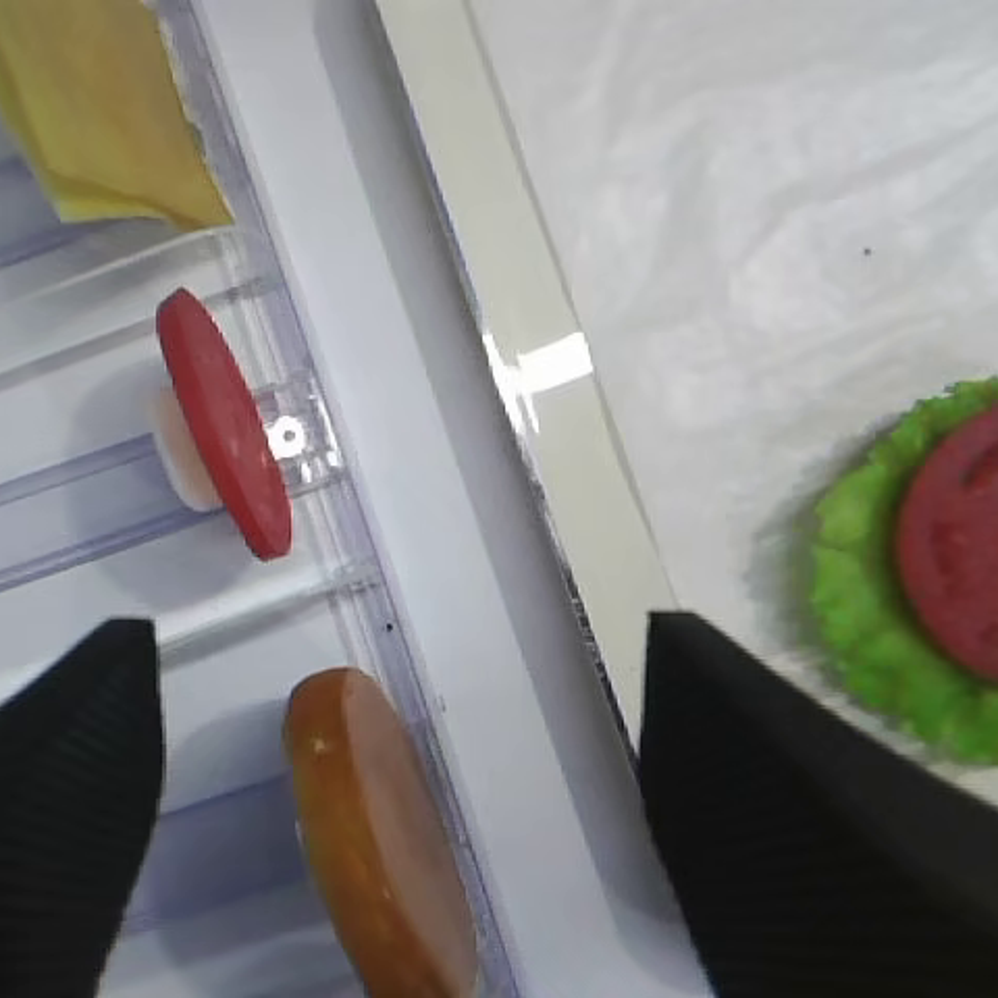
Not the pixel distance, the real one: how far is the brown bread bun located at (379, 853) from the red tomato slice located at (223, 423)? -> 0.118 meters.
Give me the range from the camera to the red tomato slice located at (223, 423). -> 0.280 meters.
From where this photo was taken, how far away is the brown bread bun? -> 0.243 meters.
